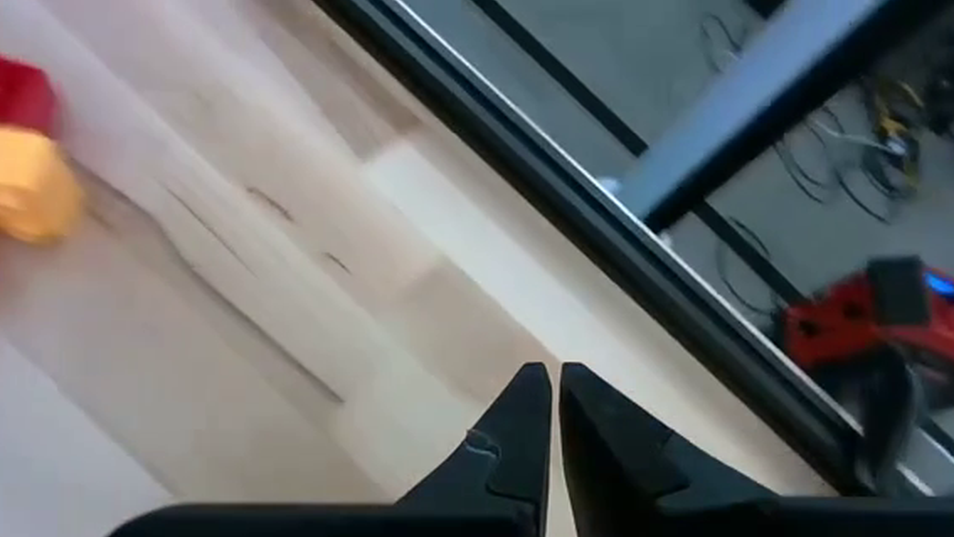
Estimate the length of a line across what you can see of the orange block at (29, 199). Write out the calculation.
Physical span ≈ 3.7 cm
Endpoints: (29, 130), (29, 241)
Apparent span = 241 − 130 = 111 px
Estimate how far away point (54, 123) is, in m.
0.198
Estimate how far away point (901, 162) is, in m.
2.043
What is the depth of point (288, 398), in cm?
19.4
